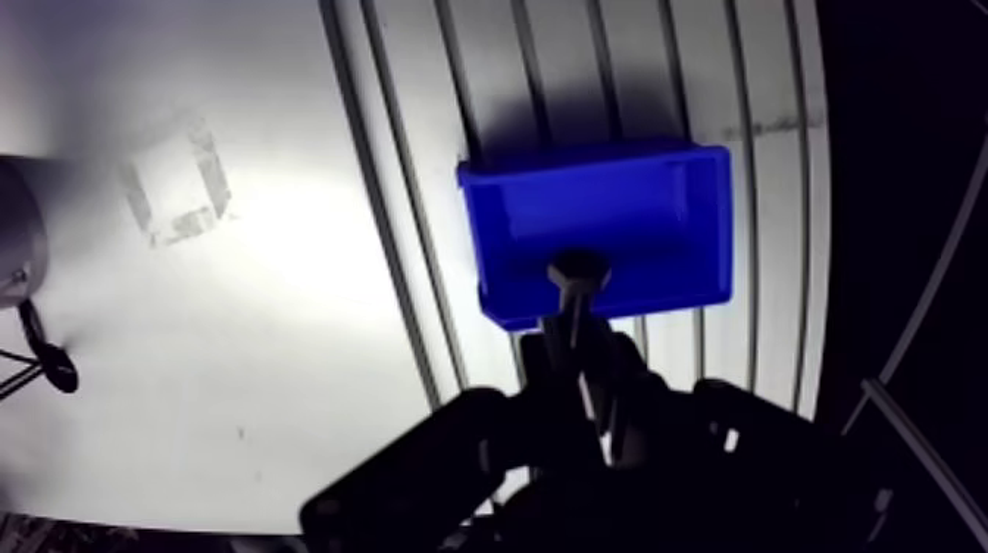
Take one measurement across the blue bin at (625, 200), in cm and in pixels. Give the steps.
Real span ~ 16.9 cm
Opposite edges: (475, 248), (731, 215)
Span in pixels = sqrt((731 - 475)**2 + (248 - 215)**2) = 258 px
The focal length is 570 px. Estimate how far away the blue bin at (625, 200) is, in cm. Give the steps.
Depth = focal length * real span / span in pixels = 570 * 16.9 / 258 = 37.3 cm
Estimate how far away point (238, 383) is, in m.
0.46
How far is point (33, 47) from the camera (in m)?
0.34
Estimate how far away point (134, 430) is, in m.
0.50
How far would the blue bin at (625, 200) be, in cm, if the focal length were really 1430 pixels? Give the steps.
Depth = focal length * real span / span in pixels = 1430 * 16.9 / 258 = 93.7 cm
